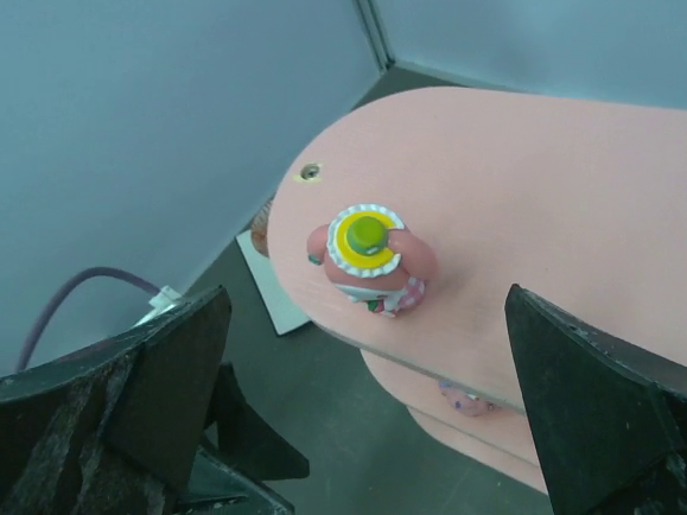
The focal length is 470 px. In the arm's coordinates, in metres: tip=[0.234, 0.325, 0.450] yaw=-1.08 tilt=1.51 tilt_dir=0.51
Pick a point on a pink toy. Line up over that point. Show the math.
Pink toy: pixel (383, 266)
Spot straight below the gripper: (420, 379)
Offset right in the picture ≈ -0.002 m
Offset up in the picture ≈ 0.027 m
Picture right, in the arm's axes = (cos(yaw), sin(yaw)) = (cos(-1.08), sin(-1.08)) = (0.471, -0.882)
Picture up, in the arm's axes = (-sin(yaw), cos(yaw)) = (0.882, 0.471)
Move = offset right * picture right + offset up * picture up = -0.002 * (0.471, -0.882) + 0.027 * (0.882, 0.471) = (0.023, 0.014) m
Goal = tip + move = (0.234, 0.325) + (0.023, 0.014) = (0.257, 0.339) m
Length of the move = sqrt(0.023^2 + 0.014^2) = 0.027 m
Lined up already (within 0.02 m)? 0.027 >= 0.02, so no
